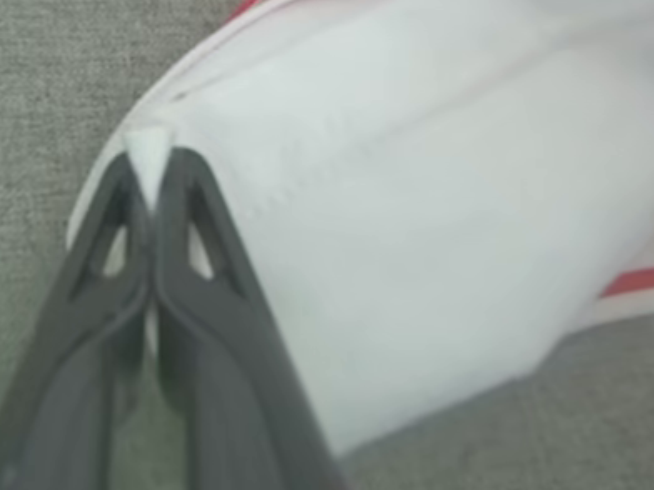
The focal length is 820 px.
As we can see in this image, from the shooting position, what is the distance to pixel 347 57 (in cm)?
12.8

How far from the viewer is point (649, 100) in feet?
0.496

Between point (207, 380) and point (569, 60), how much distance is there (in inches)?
3.80

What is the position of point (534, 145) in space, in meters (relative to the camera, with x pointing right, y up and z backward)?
(0.032, 0.016, -0.138)

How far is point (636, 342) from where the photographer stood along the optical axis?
16.4 centimetres

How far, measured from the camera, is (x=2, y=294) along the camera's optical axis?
0.392 ft

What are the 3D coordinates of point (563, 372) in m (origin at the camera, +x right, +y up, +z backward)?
(0.040, -0.022, -0.155)

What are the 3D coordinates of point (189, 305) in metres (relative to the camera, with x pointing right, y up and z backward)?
(-0.014, -0.006, -0.080)

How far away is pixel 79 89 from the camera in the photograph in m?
0.137

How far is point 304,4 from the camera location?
0.134 metres

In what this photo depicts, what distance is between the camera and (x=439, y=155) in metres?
0.131

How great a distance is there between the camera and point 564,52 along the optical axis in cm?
14.4

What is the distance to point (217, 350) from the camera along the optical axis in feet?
0.252
